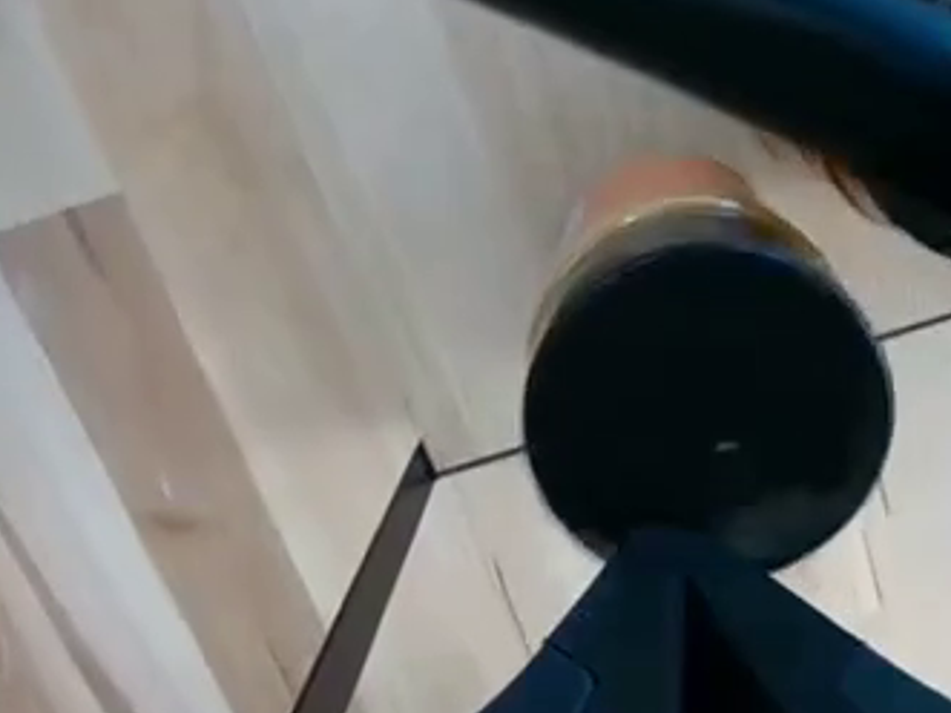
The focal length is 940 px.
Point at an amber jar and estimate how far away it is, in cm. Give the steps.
Pixel: (708, 426)
Edge pixels: (529, 349), (888, 373)
Size in pixels = √((888 - 529)² + (373 - 349)²) = 360 px
Actual size ≈ 4.1 cm
Depth = focal length · actual size / size in pixels = 940 · 4.1 / 360 = 10.7 cm
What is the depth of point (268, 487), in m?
0.287
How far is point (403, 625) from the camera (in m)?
0.301
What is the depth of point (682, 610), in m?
0.083
